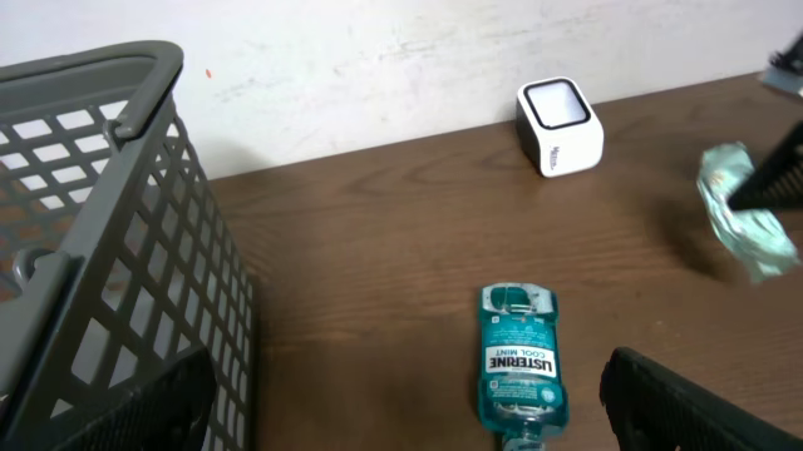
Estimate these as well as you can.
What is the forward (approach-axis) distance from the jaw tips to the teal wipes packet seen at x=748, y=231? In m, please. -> approx. 0.23 meters
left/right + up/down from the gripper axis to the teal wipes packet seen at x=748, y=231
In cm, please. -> right: 29 centimeters; down: 8 centimeters
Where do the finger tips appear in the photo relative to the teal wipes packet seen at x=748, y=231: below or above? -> below
